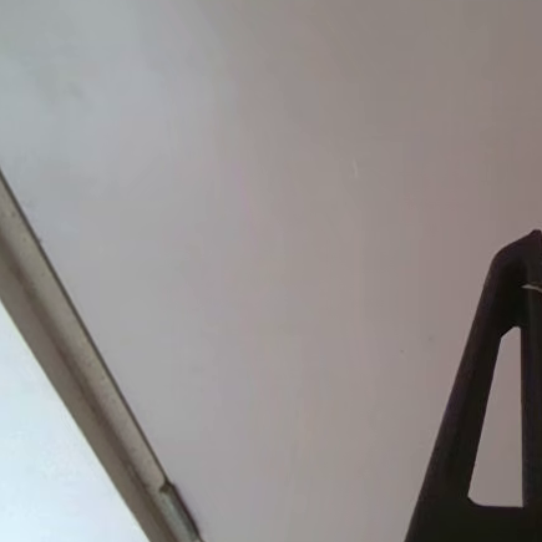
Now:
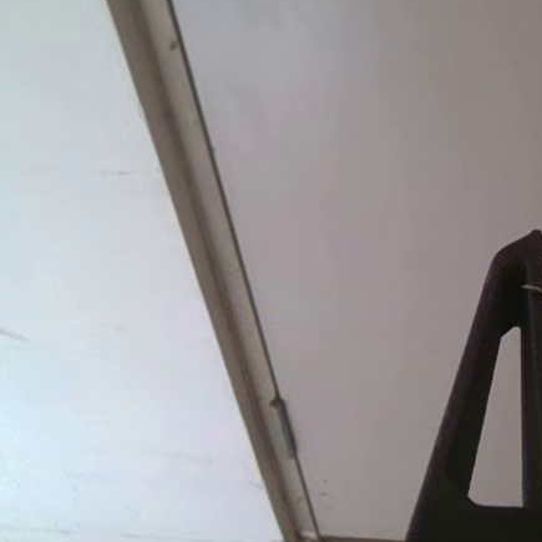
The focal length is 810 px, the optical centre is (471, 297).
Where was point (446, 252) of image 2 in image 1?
[315, 309]
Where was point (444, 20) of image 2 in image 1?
[264, 74]
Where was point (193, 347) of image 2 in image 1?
[60, 448]
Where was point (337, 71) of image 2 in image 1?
[158, 141]
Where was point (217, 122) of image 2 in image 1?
[37, 211]
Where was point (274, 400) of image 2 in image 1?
[164, 486]
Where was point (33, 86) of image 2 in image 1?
out of view
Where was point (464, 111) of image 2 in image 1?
[304, 164]
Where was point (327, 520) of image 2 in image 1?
out of view
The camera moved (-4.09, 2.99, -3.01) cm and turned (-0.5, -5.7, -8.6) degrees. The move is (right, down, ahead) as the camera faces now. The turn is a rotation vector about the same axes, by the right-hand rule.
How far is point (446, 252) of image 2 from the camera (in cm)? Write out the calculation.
Same point in image 1: (315, 309)
Lens distortion: small
Corrected for the turn = (315, 309) rotated by (0.5, 5.7, 8.6) degrees = (397, 285)
Parallax in x = 397 - 446 = -49 px
Pixels from centre = 397 - 471 = -74 px
Depth = (focal length · move right - pixels from centre · move ahead) / parallax = (810 · (-4.09) - (-74) · (-3.01)) / (-49) = (-3312.9 - 222.74) / (-49) = -3535.64 / (-49) = 72.2 cm
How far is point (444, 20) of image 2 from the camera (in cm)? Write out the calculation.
Same point in image 1: (264, 74)
Lens distortion: small
Corrected for the turn = (264, 74) rotated by (0.5, 5.7, 8.6) degrees = (383, 48)
Parallax in x = 383 - 444 = -61 px
Pixels from centre = 383 - 471 = -88 px
Depth = (focal length · move right - pixels from centre · move ahead) / parallax = (810 · (-4.09) - (-88) · (-3.01)) / (-61) = (-3312.9 - 264.88) / (-61) = -3577.78 / (-61) = 58.7 cm
